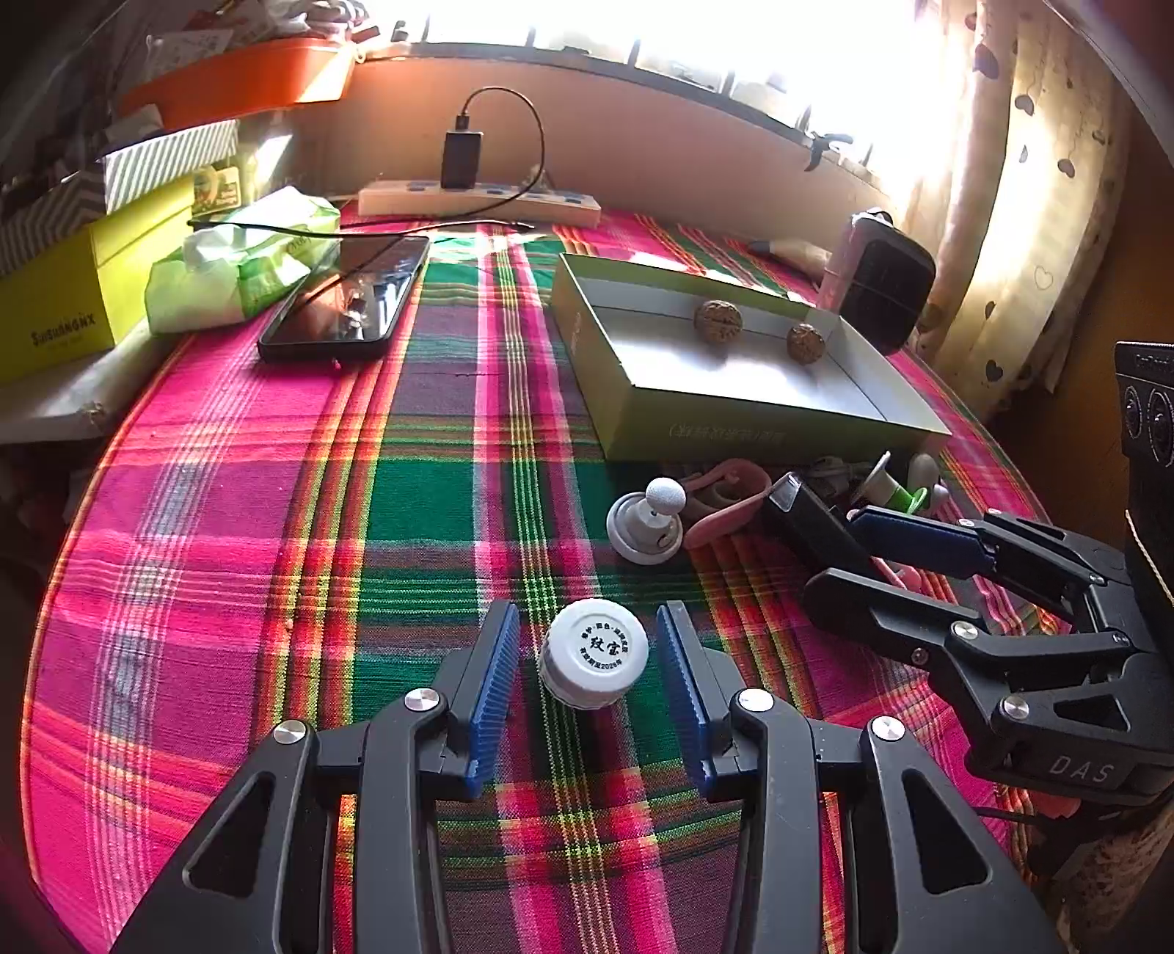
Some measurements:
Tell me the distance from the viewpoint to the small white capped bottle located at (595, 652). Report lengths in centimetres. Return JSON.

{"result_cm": 10.9}

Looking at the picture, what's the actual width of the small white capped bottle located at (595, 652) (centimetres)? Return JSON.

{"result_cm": 2.6}

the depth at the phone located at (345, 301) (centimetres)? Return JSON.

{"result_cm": 21.1}

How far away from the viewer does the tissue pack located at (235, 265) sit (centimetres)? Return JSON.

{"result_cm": 16.7}

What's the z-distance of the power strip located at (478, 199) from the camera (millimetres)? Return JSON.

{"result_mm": 372}

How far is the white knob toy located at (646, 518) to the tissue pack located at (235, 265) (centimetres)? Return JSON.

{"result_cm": 25.1}

